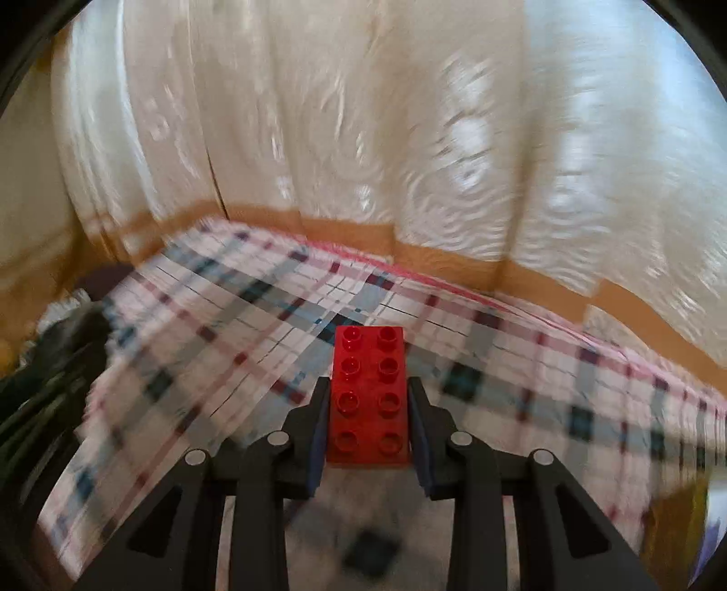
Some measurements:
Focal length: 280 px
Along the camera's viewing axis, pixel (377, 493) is 0.112 m out.
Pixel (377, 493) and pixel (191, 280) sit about 0.240 m from each other.
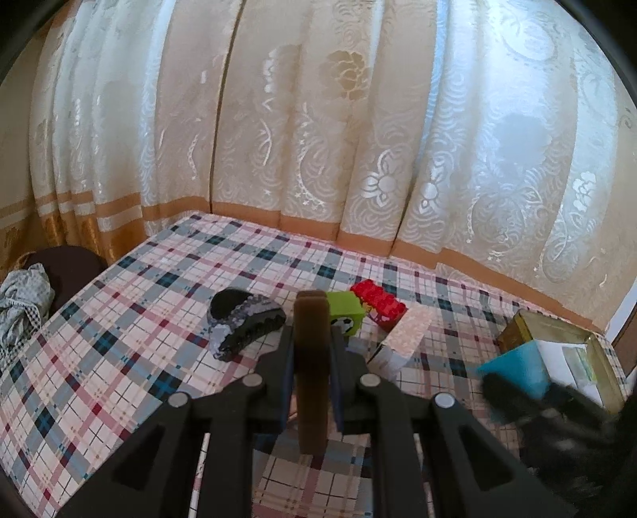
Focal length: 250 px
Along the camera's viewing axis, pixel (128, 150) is 0.333 m out.
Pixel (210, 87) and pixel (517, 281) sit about 0.611 m from each other.
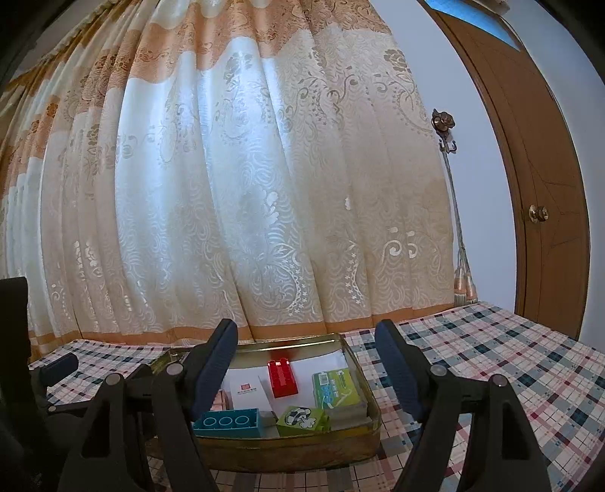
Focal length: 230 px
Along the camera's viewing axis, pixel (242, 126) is 0.390 m out.
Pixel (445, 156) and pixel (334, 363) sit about 0.540 m from each other.
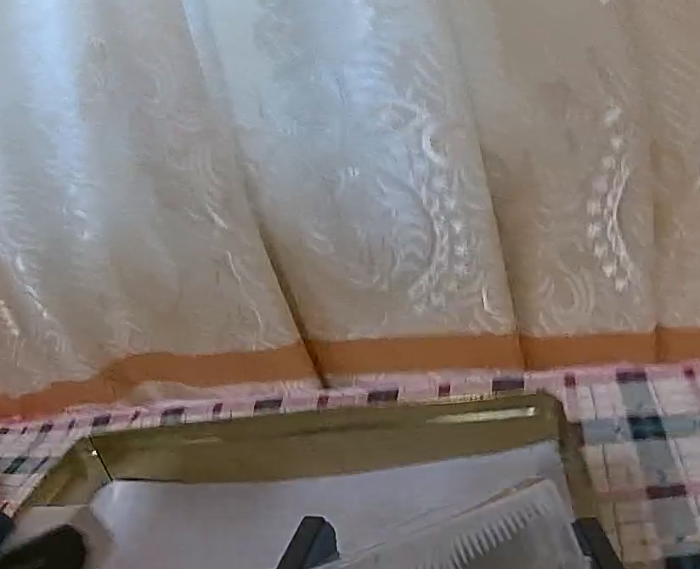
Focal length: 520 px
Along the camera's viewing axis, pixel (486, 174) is 0.305 m out.
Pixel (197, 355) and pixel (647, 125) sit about 0.362 m from each other.
